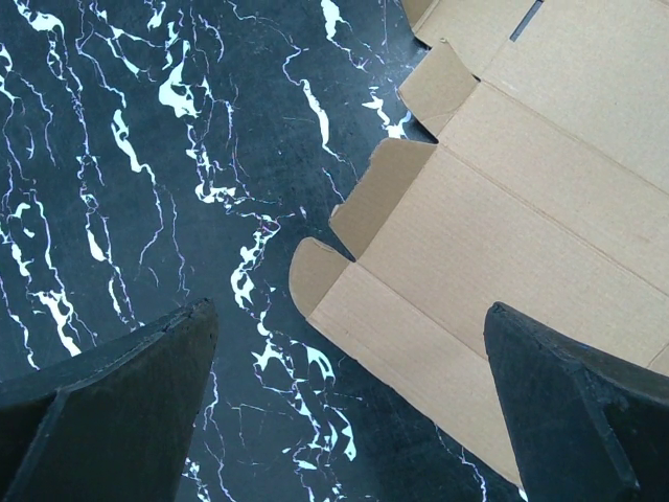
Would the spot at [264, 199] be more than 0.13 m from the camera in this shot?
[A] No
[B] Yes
[B] Yes
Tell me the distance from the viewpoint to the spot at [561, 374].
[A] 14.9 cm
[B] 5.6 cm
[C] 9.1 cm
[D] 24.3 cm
[C] 9.1 cm
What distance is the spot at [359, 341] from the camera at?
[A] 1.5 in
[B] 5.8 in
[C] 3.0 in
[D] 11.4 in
[D] 11.4 in
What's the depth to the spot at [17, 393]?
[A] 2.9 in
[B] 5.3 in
[A] 2.9 in
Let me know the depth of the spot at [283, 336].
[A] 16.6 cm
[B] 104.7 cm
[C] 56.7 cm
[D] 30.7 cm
[D] 30.7 cm
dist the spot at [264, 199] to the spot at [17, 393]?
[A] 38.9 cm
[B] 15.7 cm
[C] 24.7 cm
[C] 24.7 cm
